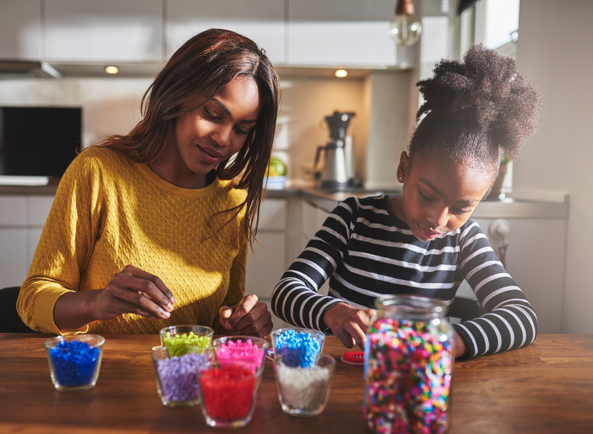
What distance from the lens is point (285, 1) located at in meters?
3.01

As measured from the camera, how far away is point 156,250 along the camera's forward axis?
3.74 feet

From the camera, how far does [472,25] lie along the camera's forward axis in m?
2.80

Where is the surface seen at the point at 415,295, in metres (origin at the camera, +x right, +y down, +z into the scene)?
(0.26, 0.17, 1.09)

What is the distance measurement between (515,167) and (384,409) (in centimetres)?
171

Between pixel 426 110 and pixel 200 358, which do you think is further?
pixel 426 110

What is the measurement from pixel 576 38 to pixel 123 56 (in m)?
2.47

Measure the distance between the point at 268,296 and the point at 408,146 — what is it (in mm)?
2121

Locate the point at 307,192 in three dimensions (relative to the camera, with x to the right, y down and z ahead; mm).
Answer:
(60, -134, 2645)

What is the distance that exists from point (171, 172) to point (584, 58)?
1.29m

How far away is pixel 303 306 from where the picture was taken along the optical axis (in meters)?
0.90

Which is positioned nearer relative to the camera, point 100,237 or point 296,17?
point 100,237

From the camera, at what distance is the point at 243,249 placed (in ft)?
4.31

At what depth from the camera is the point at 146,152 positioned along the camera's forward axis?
45.7 inches

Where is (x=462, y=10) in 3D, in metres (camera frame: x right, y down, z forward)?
(0.95, -1.19, 2.82)

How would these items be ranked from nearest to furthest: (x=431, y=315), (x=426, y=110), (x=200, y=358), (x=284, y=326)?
(x=431, y=315)
(x=200, y=358)
(x=426, y=110)
(x=284, y=326)

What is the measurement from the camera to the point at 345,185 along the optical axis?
10.4 feet

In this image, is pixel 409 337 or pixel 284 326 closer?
pixel 409 337

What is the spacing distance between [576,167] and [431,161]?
84cm

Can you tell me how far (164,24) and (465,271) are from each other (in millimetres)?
2579

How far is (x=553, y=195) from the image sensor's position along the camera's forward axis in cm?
167

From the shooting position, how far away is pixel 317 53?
10.0 ft

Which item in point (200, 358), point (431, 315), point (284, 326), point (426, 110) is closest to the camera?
point (431, 315)
